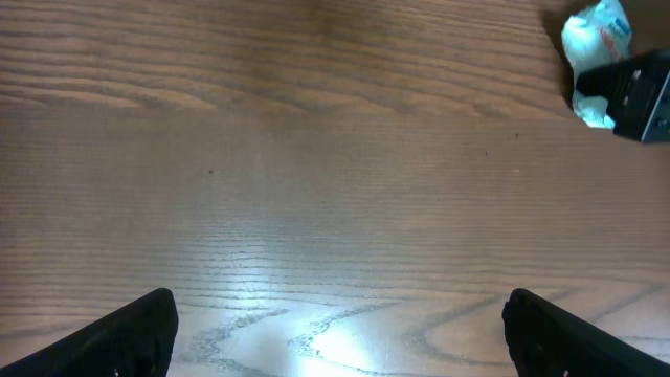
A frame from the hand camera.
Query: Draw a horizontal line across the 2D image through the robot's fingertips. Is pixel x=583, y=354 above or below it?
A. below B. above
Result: A
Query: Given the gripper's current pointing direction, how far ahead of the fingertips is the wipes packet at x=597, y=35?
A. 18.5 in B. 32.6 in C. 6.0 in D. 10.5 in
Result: D
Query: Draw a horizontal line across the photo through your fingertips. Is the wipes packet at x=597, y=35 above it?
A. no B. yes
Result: B
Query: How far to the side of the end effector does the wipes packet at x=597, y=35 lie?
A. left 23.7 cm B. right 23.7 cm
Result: B
